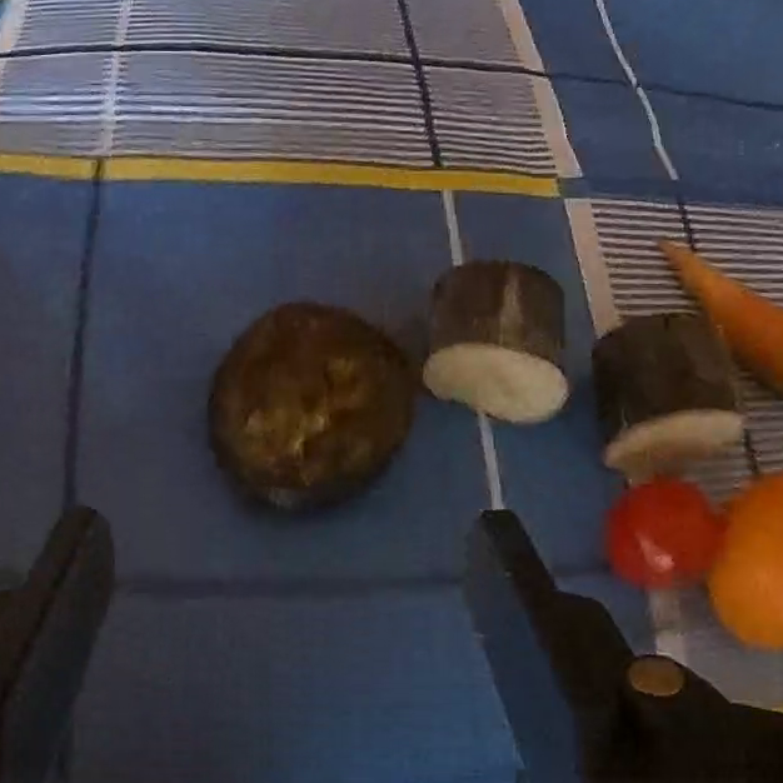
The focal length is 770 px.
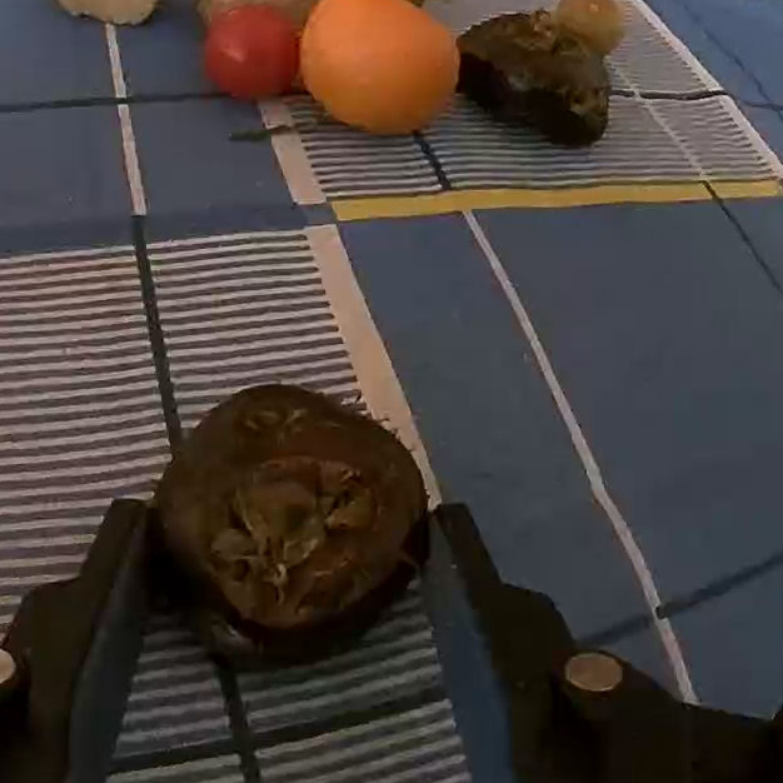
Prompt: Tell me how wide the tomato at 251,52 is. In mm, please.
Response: I'd say 24 mm.

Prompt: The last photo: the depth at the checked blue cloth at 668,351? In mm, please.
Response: Estimated at 166 mm.

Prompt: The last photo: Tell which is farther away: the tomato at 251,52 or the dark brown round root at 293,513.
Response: The tomato, it's more distant.

